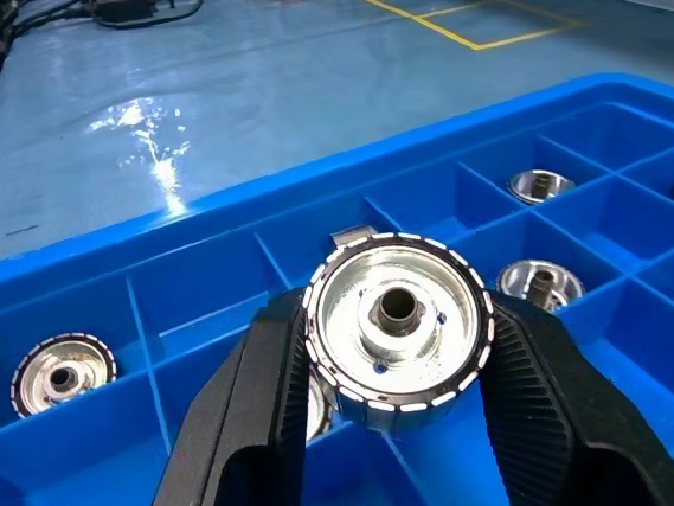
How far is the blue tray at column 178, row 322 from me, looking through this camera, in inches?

7.7 in.

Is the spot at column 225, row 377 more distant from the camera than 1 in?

Yes.

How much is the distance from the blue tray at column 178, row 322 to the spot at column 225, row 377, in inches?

5.4 in.

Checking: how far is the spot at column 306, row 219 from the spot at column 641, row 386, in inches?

5.6 in.

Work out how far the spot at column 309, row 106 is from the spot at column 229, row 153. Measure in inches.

3.9 in.

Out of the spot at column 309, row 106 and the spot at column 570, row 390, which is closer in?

The spot at column 570, row 390.

